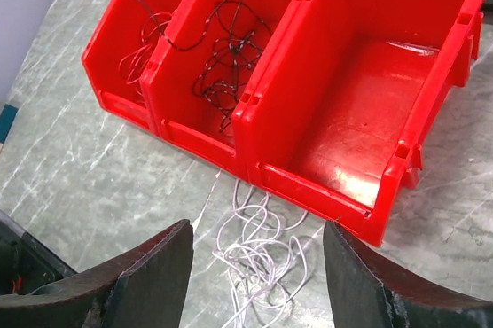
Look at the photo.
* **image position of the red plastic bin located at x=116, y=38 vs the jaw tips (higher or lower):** higher
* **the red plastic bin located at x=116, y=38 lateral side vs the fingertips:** left
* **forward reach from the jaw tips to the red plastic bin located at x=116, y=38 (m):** 0.293
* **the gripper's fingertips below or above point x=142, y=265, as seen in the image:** above
